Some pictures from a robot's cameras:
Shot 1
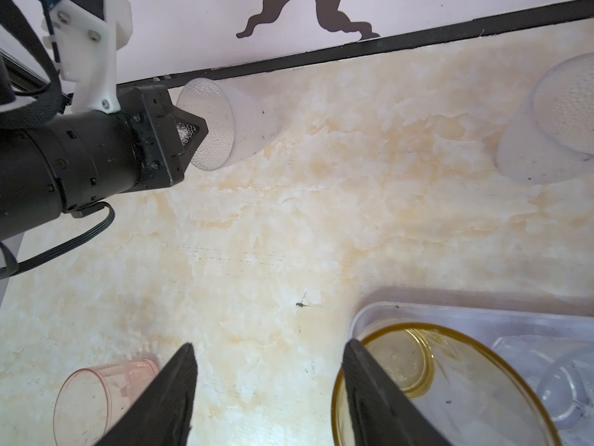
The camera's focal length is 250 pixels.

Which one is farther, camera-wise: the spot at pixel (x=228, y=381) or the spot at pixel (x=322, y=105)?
the spot at pixel (x=322, y=105)
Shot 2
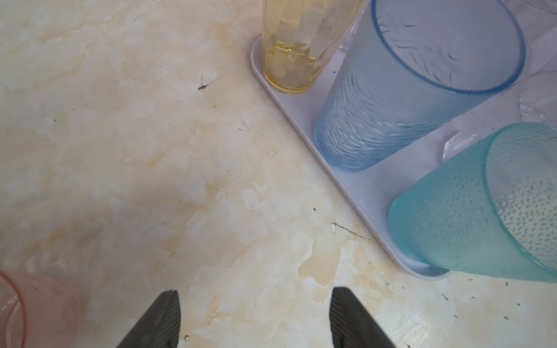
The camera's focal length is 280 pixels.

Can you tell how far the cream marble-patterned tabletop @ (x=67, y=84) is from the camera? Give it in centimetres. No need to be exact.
about 25 cm
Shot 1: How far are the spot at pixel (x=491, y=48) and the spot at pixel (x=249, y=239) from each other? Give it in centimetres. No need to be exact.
about 33 cm
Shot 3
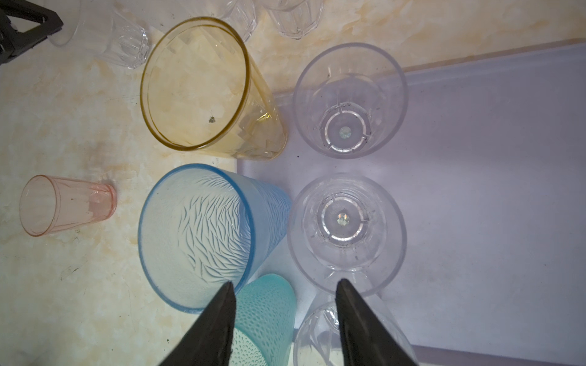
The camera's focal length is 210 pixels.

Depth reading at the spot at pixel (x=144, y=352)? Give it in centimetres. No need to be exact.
about 30 cm
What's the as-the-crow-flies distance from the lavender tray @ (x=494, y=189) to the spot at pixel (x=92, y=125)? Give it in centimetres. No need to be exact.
about 57 cm
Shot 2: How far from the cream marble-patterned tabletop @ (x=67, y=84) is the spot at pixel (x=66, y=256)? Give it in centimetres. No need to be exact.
about 15 cm
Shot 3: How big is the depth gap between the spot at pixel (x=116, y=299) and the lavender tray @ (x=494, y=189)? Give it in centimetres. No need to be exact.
about 11 cm
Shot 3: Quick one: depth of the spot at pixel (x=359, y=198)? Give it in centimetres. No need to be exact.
about 24 cm
